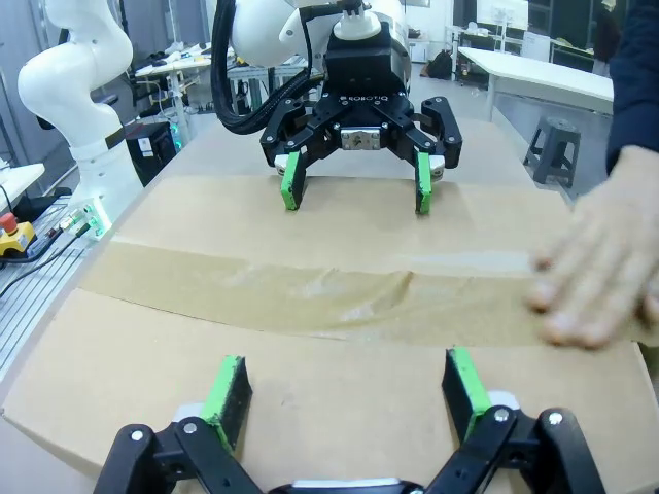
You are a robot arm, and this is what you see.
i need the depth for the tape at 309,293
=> 20.3 cm
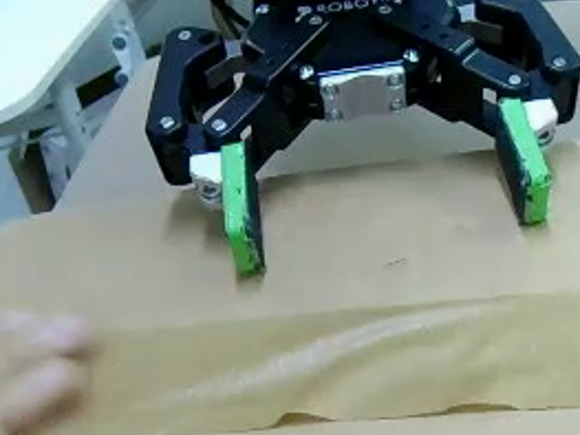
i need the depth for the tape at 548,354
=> 20.0 cm
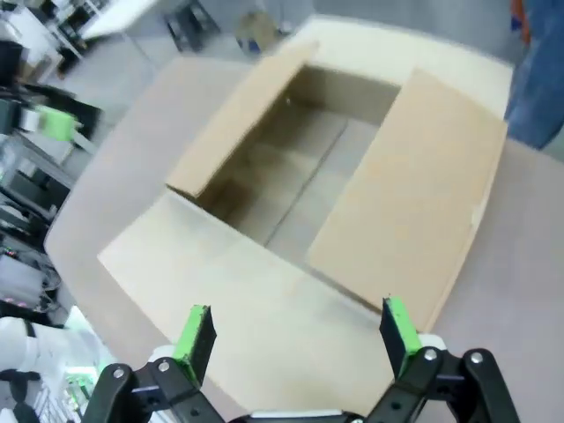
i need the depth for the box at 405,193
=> 26.5 cm
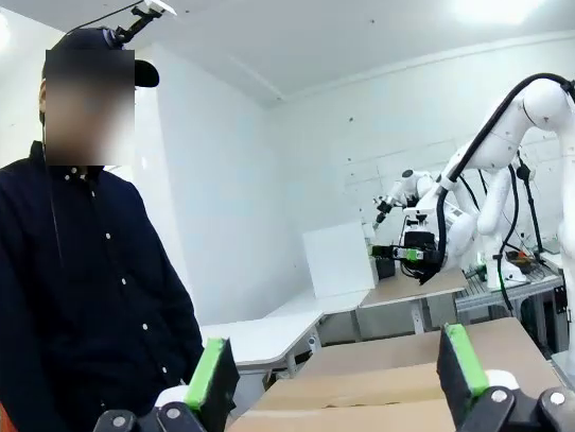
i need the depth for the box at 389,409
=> 44.6 cm
